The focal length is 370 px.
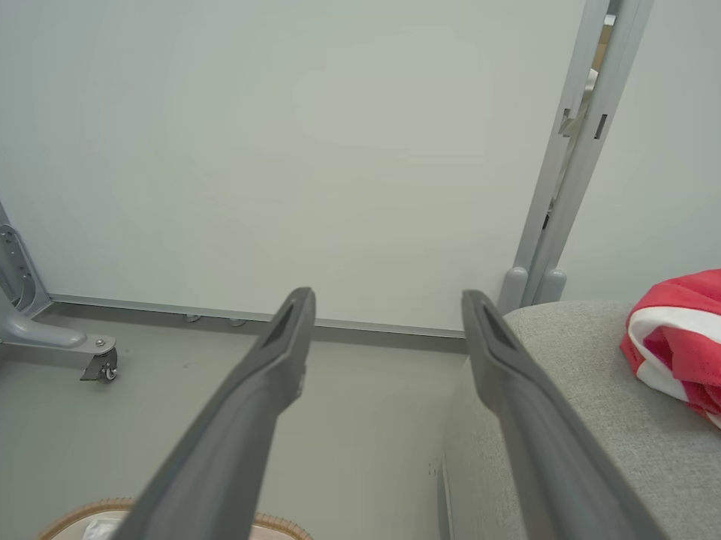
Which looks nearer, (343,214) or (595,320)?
(595,320)

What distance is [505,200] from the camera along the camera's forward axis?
600 millimetres

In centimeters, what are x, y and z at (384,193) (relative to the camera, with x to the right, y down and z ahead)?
(3.9, -12.5, 62.1)

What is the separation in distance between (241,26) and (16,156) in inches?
18.62

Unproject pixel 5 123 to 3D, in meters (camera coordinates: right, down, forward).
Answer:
(-0.595, -0.247, 0.637)

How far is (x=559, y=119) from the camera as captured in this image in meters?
0.544

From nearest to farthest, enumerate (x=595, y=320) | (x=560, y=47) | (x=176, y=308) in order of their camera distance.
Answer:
(x=595, y=320) < (x=560, y=47) < (x=176, y=308)

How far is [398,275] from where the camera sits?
26.84 inches

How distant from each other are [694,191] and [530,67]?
1.058 ft

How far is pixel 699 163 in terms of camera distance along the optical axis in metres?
0.534

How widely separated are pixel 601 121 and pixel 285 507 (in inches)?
28.61

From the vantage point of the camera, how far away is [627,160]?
54.7 cm

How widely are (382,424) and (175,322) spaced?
0.558m

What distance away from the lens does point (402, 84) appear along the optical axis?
0.550m

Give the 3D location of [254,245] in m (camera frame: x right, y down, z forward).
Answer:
(-0.192, -0.044, 0.692)

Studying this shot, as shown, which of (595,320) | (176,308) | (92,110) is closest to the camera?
(595,320)

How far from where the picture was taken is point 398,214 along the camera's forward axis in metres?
0.632

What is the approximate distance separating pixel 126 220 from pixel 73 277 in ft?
0.670

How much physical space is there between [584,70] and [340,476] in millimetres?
696

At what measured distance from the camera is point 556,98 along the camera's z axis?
1.753ft

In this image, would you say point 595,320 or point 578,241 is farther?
point 578,241

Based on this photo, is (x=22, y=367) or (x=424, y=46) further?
(x=22, y=367)

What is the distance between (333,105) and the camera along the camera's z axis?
22.56 inches
